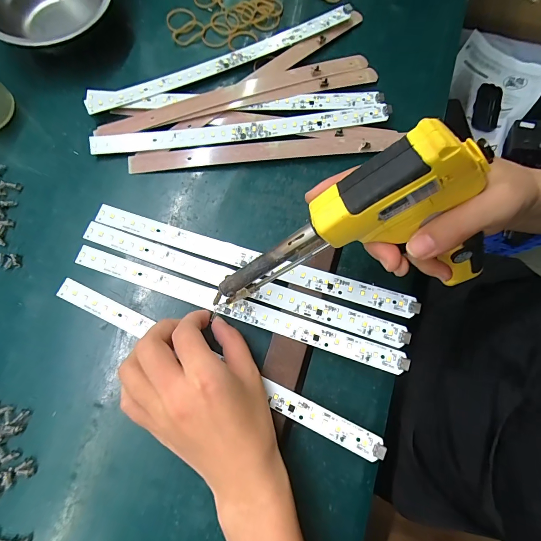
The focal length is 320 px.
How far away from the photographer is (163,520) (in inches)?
9.42

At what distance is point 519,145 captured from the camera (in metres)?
0.682

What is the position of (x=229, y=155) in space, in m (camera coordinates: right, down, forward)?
(-0.039, -0.109, 0.305)

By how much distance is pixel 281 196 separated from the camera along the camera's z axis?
302mm

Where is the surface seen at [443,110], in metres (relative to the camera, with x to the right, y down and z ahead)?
(0.200, -0.184, 0.371)

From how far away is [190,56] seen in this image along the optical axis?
1.112 feet

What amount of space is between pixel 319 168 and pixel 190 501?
0.301 m

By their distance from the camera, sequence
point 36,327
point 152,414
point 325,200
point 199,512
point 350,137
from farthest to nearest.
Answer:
point 350,137 > point 36,327 > point 199,512 > point 152,414 > point 325,200

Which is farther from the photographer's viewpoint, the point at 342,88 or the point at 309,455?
the point at 342,88

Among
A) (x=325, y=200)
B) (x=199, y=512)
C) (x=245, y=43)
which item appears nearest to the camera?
(x=325, y=200)

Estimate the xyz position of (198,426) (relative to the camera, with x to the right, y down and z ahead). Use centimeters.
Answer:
(-4.4, 9.6, 19.7)

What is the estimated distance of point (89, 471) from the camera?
24.6 centimetres

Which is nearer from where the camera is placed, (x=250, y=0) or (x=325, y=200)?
(x=325, y=200)

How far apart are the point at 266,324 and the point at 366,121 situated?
0.721 ft

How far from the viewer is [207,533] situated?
0.782 feet

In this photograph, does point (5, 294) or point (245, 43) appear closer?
point (5, 294)

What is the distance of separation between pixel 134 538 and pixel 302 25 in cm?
49.1

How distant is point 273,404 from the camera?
0.796 feet

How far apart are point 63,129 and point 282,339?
0.955 feet

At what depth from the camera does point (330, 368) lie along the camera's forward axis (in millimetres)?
268

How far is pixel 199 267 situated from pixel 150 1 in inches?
12.69

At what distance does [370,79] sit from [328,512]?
39.7cm

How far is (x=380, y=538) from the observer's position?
0.432 meters
